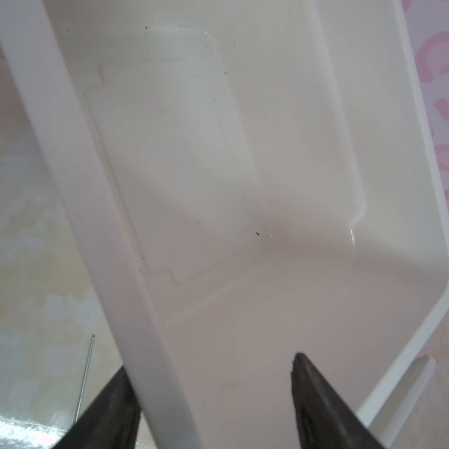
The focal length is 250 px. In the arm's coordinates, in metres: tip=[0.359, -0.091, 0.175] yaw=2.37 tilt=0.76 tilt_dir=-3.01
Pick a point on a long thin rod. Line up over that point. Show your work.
Long thin rod: at (91, 335)
Spot straight below the gripper: (123, 299)
Offset right in the image: about -0.025 m
Offset up in the image: about -0.027 m
Image right, in the arm's axes = (cos(yaw), sin(yaw)) = (cos(2.37), sin(2.37)) = (-0.717, 0.697)
Image up, in the arm's axes = (-sin(yaw), cos(yaw)) = (-0.697, -0.717)
Move = offset right * image right + offset up * image up = -0.025 * (-0.717, 0.697) + (-0.027) * (-0.697, -0.717) = (0.037, 0.002) m
Goal = tip + move = (0.359, -0.091) + (0.037, 0.002) = (0.396, -0.089) m
Distance to move = sqrt(0.037^2 + 0.002^2) = 0.037 m
Lined up before moving (within 0.02 m)? 0.037 >= 0.02, so no
